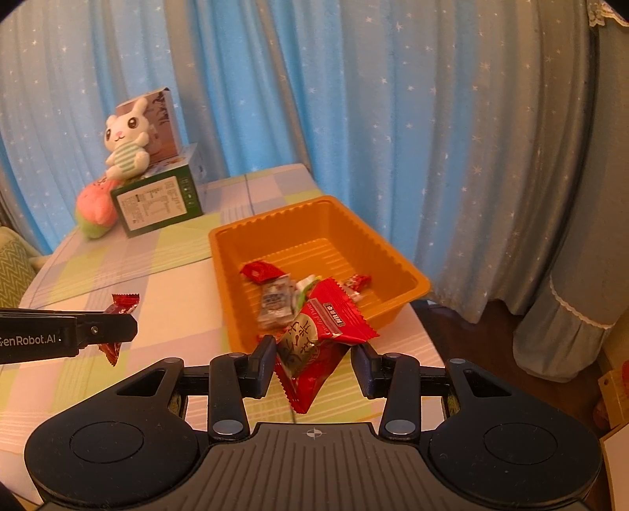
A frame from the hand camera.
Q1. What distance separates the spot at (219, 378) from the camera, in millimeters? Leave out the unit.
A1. 81

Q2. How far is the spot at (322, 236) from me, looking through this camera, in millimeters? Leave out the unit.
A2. 506

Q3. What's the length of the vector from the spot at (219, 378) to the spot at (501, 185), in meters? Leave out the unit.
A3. 1.055

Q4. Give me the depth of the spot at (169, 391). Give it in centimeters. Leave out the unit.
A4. 6.9

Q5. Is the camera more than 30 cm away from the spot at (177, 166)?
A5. Yep

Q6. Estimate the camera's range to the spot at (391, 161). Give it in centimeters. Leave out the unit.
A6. 84.0

